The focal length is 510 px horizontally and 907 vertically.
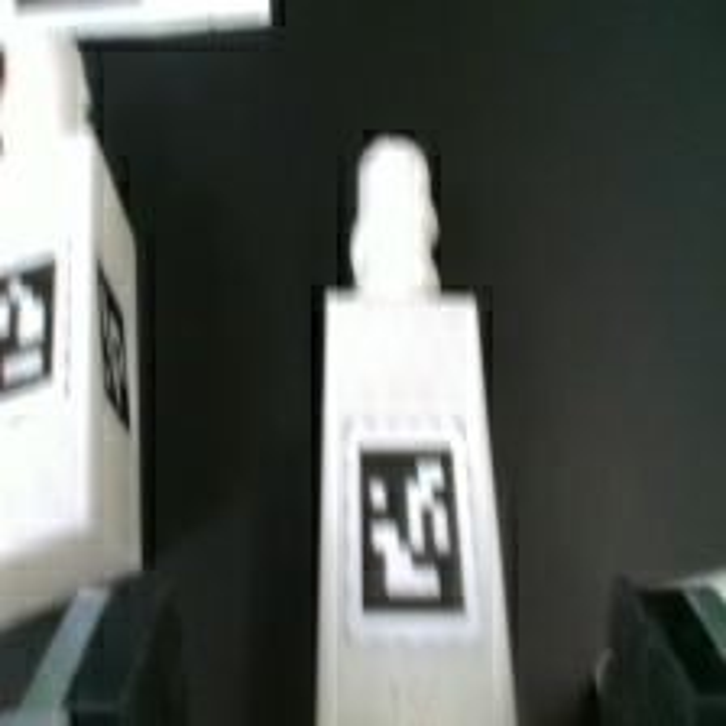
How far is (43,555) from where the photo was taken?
10.2cm

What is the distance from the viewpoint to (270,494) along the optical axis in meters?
0.139

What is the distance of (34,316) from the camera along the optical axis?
0.114 metres

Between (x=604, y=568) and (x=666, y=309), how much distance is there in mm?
59

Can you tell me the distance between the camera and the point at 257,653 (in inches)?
4.94

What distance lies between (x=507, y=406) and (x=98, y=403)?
10.7cm

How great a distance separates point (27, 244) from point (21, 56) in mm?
44

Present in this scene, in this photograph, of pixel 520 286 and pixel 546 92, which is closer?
pixel 520 286

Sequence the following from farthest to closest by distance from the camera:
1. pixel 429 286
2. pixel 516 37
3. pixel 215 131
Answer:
pixel 516 37 > pixel 215 131 > pixel 429 286

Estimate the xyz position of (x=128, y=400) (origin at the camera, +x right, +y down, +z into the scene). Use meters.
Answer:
(-0.064, 0.006, 0.138)

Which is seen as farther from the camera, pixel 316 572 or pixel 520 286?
pixel 520 286

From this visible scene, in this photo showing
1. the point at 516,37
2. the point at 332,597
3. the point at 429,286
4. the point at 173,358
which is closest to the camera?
the point at 332,597

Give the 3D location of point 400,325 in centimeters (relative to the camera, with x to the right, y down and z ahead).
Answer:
(0.7, -0.4, 11.7)

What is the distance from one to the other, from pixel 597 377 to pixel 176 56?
0.160 meters

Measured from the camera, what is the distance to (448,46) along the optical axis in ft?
0.658

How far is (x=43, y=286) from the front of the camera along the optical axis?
117 millimetres

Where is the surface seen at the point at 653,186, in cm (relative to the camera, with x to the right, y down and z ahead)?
(10.0, -3.4, 18.1)

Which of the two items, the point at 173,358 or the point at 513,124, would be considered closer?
the point at 173,358

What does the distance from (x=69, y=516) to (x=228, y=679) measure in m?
0.043

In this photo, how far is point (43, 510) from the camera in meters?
0.100

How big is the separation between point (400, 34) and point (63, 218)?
0.128 metres

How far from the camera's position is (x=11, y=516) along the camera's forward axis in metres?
0.099

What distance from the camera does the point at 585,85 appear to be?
19.6 cm
